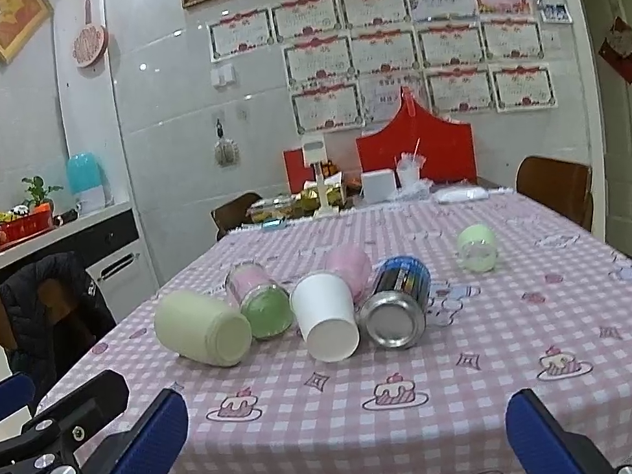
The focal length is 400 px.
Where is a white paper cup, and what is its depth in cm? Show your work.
Pixel: (323, 307)
Opposite edges: (298, 322), (353, 311)
Span in pixels = sqrt((353 - 298)^2 + (322 - 311)^2) = 56 px
Real span: about 5.7 cm
Distance from the camera = focal length * real span / span in pixels = 400 * 5.7 / 56 = 40.7 cm
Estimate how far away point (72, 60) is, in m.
1.42
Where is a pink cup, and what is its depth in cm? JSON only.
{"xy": [345, 260], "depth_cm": 53.7}
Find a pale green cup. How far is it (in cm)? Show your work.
Pixel: (475, 246)
Opposite edges: (477, 224), (477, 272)
Span in pixels = 272 - 224 = 48 px
Real span: about 6.8 cm
Distance from the camera = focal length * real span / span in pixels = 400 * 6.8 / 48 = 56.7 cm
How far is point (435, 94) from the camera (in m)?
1.47
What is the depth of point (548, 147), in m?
1.50
